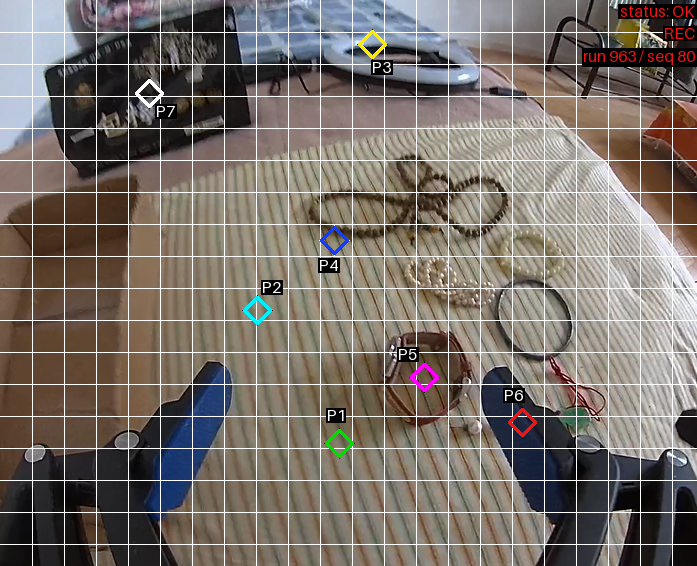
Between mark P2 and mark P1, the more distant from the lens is mark P2.
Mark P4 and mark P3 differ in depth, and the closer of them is mark P4.
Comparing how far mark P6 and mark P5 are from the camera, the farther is mark P5.
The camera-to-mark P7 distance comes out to 12.1 in.
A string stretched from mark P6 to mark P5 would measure 5.6 in.
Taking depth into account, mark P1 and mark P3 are 24.9 in apart.
